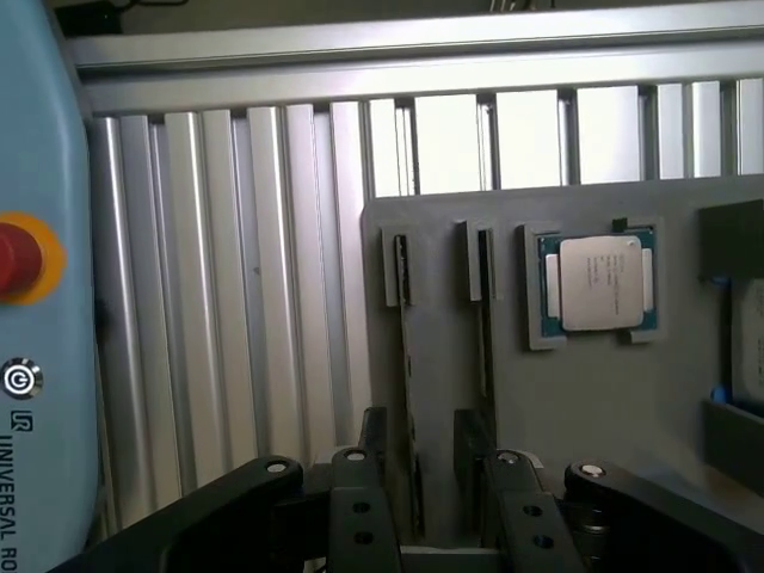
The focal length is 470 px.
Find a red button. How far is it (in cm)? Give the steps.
Position in the image: (19, 250)
Endpoints: (21, 228), (21, 290)
Span in the image = 290 - 228 = 62 px
Real span ≈ 2.4 cm
Depth = focal length · real span / span in the image = 470 · 2.4 / 62 = 18.2 cm
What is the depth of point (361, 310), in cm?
23.1
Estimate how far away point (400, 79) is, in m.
0.23
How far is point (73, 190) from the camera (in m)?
0.19
